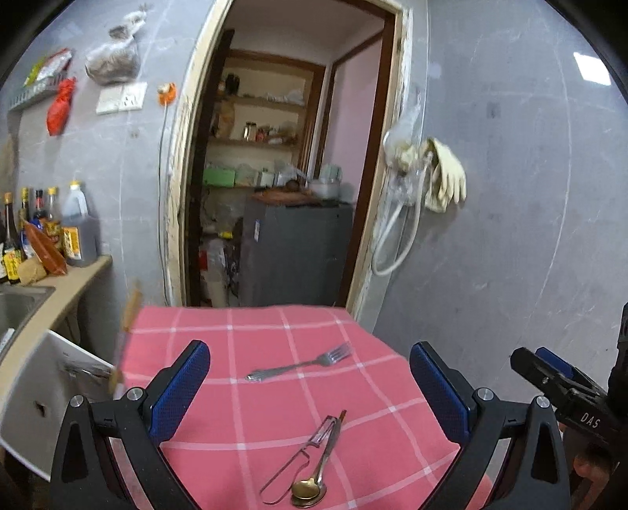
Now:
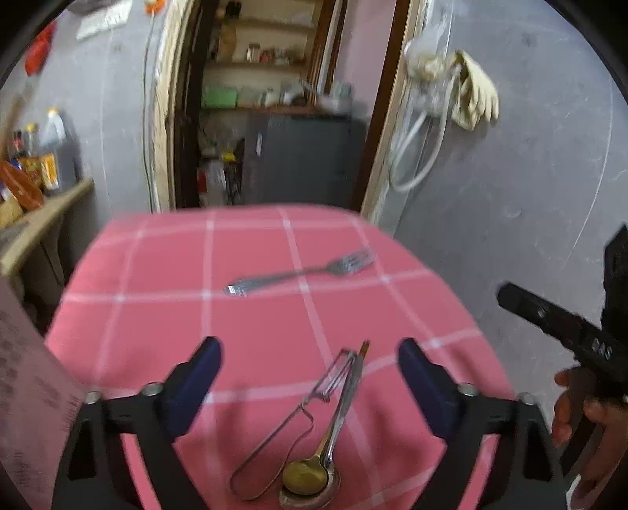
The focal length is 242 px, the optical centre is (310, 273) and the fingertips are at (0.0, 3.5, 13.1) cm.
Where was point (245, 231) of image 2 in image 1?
[256, 332]
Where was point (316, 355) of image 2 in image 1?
[311, 420]
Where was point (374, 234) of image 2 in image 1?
[353, 330]
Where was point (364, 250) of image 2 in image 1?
[345, 345]
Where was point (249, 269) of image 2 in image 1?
[262, 363]
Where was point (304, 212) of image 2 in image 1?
[299, 312]
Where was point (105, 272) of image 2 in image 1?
[150, 358]
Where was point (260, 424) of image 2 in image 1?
[274, 463]
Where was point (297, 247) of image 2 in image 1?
[295, 345]
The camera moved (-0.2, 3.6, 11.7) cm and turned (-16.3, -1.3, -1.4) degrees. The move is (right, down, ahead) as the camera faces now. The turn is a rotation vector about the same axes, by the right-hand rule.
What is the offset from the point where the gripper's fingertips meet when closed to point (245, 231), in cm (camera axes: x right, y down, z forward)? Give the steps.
In image 1: (256, 332)
Lens distortion: too large to triangulate
Estimated depth ≈ 29.5 cm
Right of the camera ≈ -8.3 cm
Down from the camera ≈ -5.4 cm
From the fingertips = (right, down, depth) - fingertips = (-8.3, -5.4, 29.5) - (0.0, 3.5, 13.1) = (-8.3, -8.9, 16.4) cm
If I closed now, would that point be between the fingertips? no
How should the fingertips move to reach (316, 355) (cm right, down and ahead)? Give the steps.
In image 1: (311, 420)
Lens distortion: too large to triangulate
Estimated depth ≈ 19.8 cm
Right of the camera ≈ 0.6 cm
Down from the camera ≈ 7.0 cm
From the fingertips = (right, down, depth) - fingertips = (0.6, 7.0, 19.8) - (0.0, 3.5, 13.1) = (0.6, 3.5, 6.7) cm
If I closed now, would that point be between the fingertips? no
